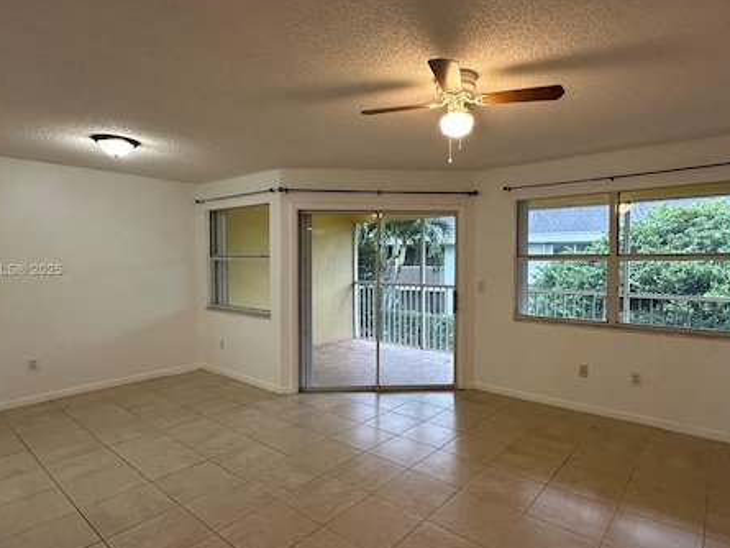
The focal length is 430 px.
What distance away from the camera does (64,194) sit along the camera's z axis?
14.5 feet

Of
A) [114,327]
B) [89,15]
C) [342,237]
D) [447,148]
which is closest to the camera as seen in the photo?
[89,15]

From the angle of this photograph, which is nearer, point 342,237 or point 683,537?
point 683,537

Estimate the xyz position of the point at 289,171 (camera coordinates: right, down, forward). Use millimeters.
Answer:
(-760, -1047, 4345)

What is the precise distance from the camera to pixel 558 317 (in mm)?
4050

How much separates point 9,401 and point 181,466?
240 cm

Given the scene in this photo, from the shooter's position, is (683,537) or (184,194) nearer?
(683,537)

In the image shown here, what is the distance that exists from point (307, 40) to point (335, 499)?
7.97 feet

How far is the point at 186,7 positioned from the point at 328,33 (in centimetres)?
53

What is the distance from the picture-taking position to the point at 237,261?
5363 mm

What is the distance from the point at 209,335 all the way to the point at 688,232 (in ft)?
16.9

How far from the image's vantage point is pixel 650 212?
11.7ft

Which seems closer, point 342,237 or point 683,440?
point 683,440

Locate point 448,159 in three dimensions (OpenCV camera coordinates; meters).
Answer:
(0.77, -1.04, 3.85)

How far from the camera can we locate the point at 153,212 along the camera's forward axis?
510cm

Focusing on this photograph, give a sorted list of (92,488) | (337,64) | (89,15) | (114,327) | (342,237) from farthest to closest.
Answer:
(342,237), (114,327), (92,488), (337,64), (89,15)

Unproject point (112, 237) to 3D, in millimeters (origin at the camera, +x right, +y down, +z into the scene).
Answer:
(-2779, -412, 4780)

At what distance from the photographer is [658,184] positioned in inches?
133

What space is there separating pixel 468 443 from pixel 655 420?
1626 millimetres

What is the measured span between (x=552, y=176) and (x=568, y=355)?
168 cm

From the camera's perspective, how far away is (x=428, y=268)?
16.5 feet

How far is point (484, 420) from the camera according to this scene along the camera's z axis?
366 cm

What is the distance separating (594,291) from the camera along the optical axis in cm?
388
